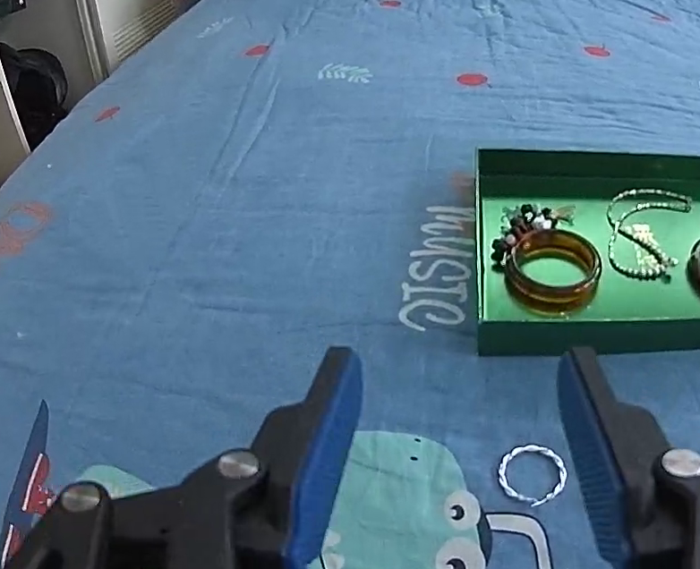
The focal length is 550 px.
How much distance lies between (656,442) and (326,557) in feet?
0.84

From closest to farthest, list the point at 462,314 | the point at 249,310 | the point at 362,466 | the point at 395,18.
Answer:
the point at 362,466, the point at 462,314, the point at 249,310, the point at 395,18

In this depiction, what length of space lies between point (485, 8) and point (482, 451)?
0.90 meters

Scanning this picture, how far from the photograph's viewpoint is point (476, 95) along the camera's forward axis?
25.58 inches

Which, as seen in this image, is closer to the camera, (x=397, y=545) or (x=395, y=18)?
(x=397, y=545)

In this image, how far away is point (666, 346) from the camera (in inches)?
13.14

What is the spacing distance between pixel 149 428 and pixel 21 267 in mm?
285

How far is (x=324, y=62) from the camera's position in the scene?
2.548 feet

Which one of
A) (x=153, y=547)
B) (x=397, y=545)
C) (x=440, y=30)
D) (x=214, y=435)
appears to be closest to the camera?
(x=153, y=547)

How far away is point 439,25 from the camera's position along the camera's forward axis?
2.879 ft

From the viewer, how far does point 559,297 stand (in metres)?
0.38

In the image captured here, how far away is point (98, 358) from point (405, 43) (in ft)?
2.18

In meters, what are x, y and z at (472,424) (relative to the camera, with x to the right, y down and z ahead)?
(0.074, 0.089, 0.332)

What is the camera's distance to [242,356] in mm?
398

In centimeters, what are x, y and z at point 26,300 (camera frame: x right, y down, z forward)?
(-32.3, 2.5, 47.8)

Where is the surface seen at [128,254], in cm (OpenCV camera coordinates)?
(-21.6, -2.3, 50.4)

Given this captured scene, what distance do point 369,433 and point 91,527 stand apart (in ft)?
0.91

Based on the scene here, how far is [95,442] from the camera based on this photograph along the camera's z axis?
0.36 meters

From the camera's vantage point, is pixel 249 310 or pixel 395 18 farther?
pixel 395 18

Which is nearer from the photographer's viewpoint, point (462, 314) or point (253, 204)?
point (462, 314)

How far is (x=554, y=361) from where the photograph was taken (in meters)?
0.35

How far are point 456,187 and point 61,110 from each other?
1.35m

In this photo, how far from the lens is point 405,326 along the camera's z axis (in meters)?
0.39
